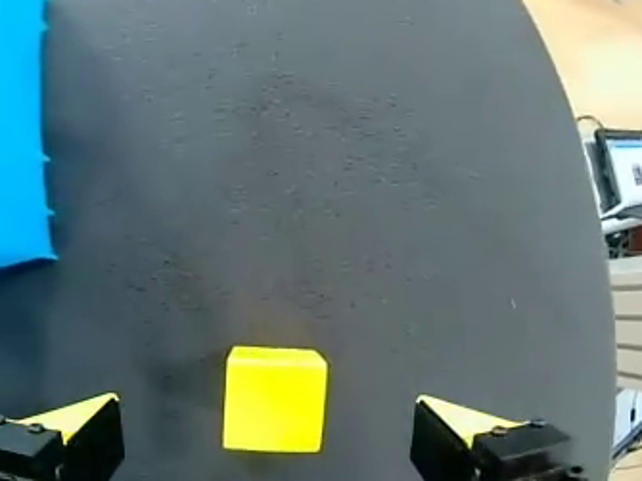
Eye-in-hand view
[request] camera to the surface at (480,43) longer than camera to the surface at (37,117)?
[reply] Yes
[request] camera to the surface at (560,83) longer than camera to the surface at (248,45)?
[reply] Yes
[request] Now find how far the surface at (543,297) is from the dark desk near (322,75).
[reply] Approximately 14.0cm
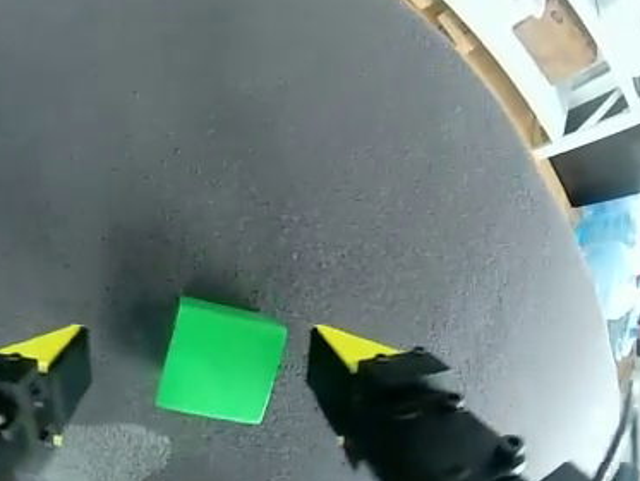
[request] camera to the green cube near (222,356) longer than camera to the surface at (234,110)?
[reply] No
[request] Now find how far the surface at (275,232) is from the green cube near (222,356).
[reply] Approximately 4.7cm
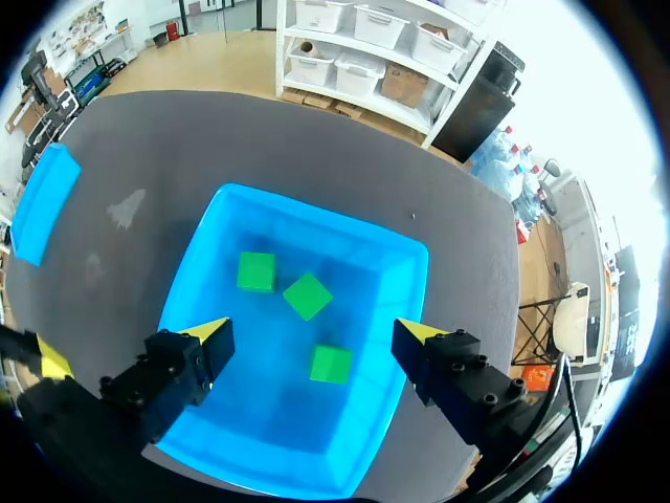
[request] camera to the green cube near (257,270) longer than camera to the surface at (321,254)?
[reply] No
[request] Now find how far the green cube near (257,270) is from the surface at (185,94).
[reply] Approximately 39.4cm
